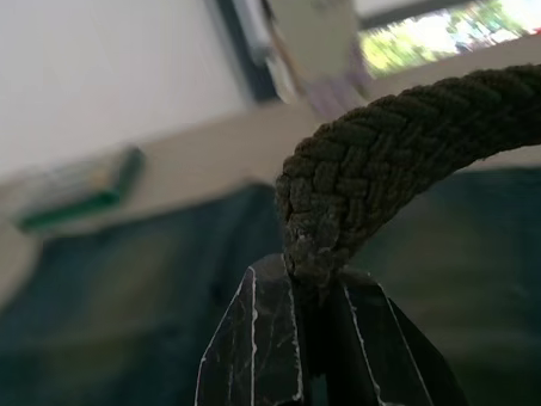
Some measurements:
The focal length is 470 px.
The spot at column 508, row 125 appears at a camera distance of 8.6 centimeters.
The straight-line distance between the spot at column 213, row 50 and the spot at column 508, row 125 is 74.4 centimeters.
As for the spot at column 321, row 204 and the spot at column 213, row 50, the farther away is the spot at column 213, row 50.
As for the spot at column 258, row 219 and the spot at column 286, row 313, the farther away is the spot at column 258, row 219.
